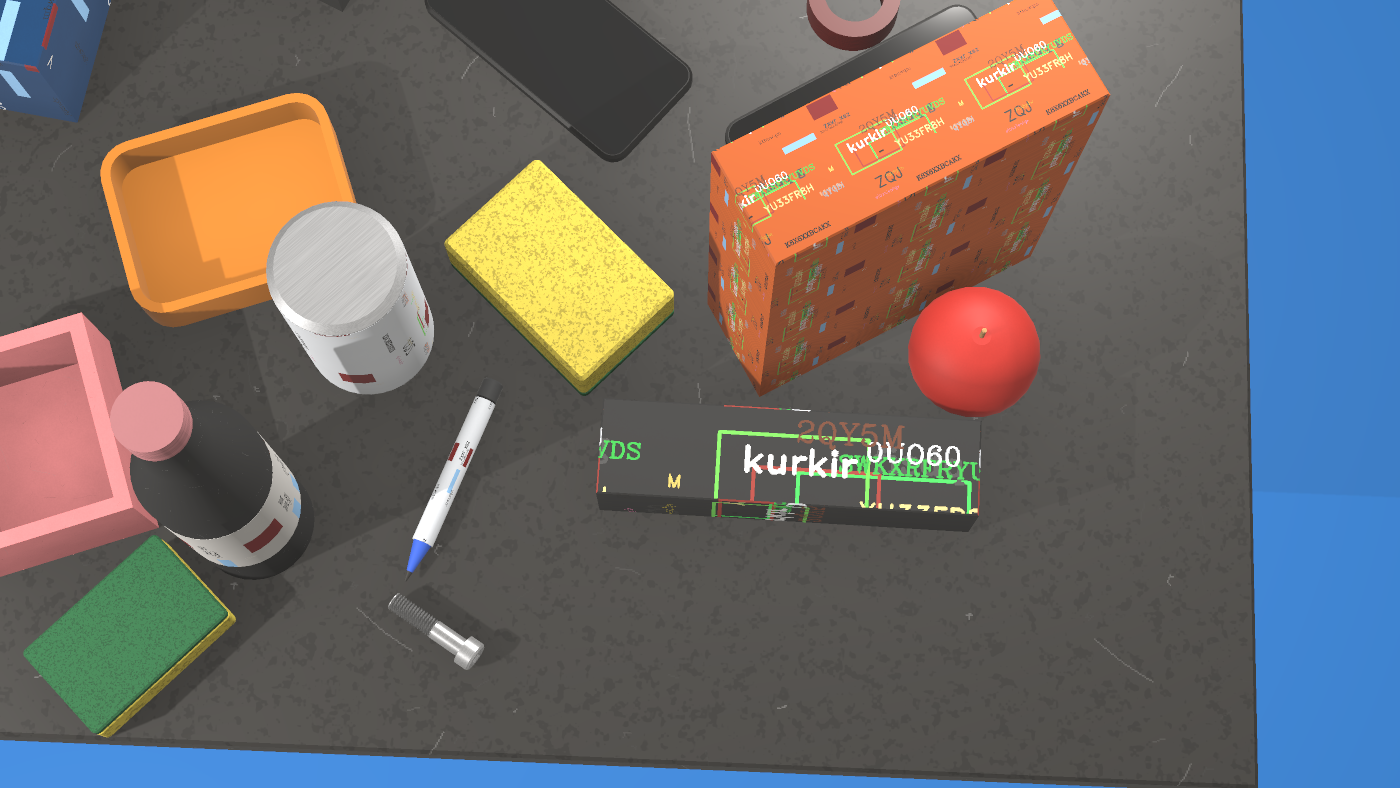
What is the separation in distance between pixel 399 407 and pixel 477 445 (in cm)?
4.7

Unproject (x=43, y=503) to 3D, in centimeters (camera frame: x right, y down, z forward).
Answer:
(-33.5, 5.6, 111.9)

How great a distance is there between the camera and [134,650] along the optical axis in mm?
1078

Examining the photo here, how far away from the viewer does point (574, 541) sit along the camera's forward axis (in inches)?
44.04

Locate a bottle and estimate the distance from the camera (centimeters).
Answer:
(213, 481), 95.6 centimeters

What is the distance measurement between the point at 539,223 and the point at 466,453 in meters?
0.123

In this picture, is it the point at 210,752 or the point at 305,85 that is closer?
the point at 305,85

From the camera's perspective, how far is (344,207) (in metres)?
1.033

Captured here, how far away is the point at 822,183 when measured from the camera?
0.924m

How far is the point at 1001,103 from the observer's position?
3.062ft

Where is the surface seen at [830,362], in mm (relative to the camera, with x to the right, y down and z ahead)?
(68, -16, 1142)

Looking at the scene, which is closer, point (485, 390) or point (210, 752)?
point (485, 390)

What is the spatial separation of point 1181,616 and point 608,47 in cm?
42.3

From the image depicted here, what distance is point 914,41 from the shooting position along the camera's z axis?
46.34 inches

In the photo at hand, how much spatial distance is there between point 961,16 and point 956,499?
275mm

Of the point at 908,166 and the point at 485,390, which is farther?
the point at 485,390

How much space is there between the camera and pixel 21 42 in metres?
1.102

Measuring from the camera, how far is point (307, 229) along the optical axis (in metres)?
1.031

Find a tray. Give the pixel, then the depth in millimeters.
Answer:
[218,203], 1159 millimeters
